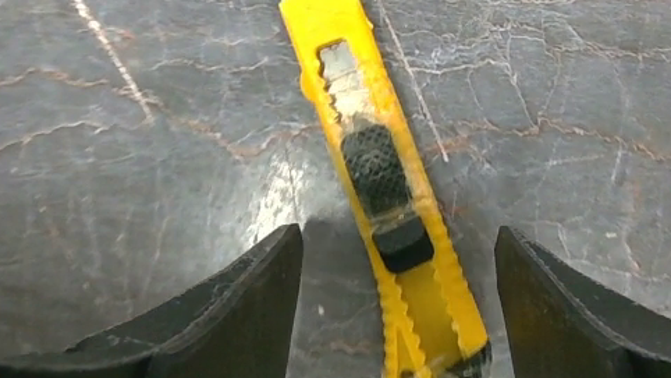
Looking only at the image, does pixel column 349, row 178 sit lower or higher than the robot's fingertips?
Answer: Higher.
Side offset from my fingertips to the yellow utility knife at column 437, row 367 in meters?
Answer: Right: 0.011 m.
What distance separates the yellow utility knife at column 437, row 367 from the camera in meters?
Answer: ~0.148 m.
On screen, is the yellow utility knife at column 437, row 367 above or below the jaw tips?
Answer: Below.
